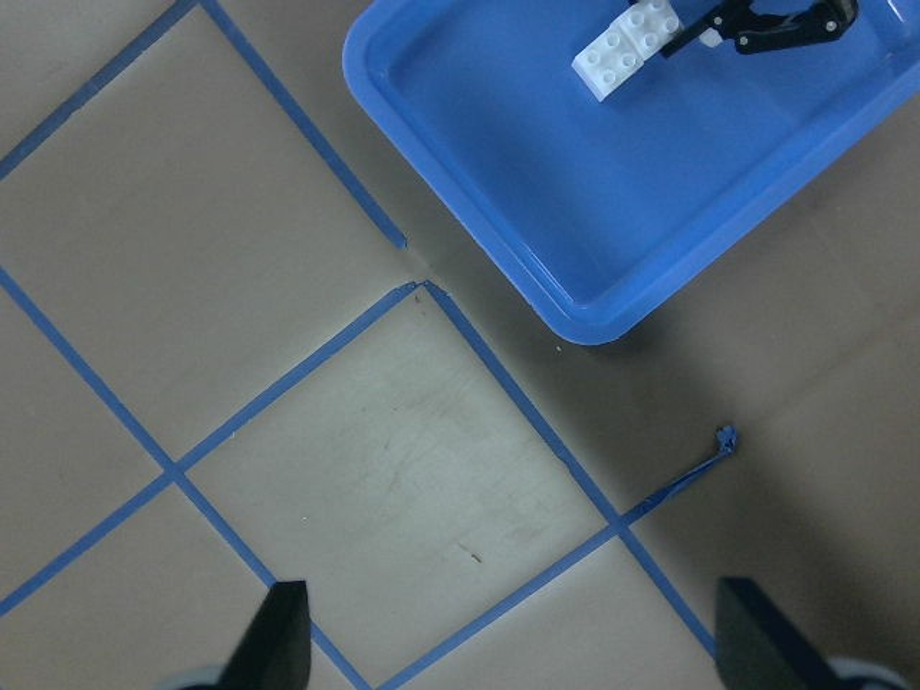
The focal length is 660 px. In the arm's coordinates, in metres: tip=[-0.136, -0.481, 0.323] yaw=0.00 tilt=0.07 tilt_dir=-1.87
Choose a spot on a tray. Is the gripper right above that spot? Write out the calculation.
Tray: pixel (575, 309)
Spot straight below the gripper: (489, 351)
Error right in the image ≈ 0.060 m
Error up in the image ≈ 0.031 m
Image right, in the arm's axes = (cos(yaw), sin(yaw)) = (cos(0.00), sin(0.00)) = (1.000, 0.000)
Image up, in the arm's axes = (-sin(yaw), cos(yaw)) = (0.000, 1.000)
Move = error right × image right + error up × image up = 0.060 × (1.000, 0.000) + 0.031 × (0.000, 1.000) = (0.060, 0.031) m
New position = tip + move = (-0.136, -0.481) + (0.060, 0.031) = (-0.076, -0.450) m
Length of the move = √(0.060² + 0.031²) = 0.068 m
Lined up (within 0.02 m)? 0.068 ≥ 0.02, so no
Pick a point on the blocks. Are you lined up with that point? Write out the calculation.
Blocks: pixel (628, 45)
Spot straight below the gripper: (489, 351)
Error right in the image ≈ 0.090 m
Error up in the image ≈ 0.202 m
Image right, in the arm's axes = (cos(yaw), sin(yaw)) = (cos(0.00), sin(0.00)) = (1.000, 0.000)
Image up, in the arm's axes = (-sin(yaw), cos(yaw)) = (0.000, 1.000)
Move = error right × image right + error up × image up = 0.090 × (1.000, 0.000) + 0.202 × (0.000, 1.000) = (0.090, 0.202) m
New position = tip + move = (-0.136, -0.481) + (0.090, 0.202) = (-0.046, -0.279) m
Length of the move = √(0.090² + 0.202²) = 0.221 m
Lined up (within 0.02 m)? 0.221 ≥ 0.02, so no
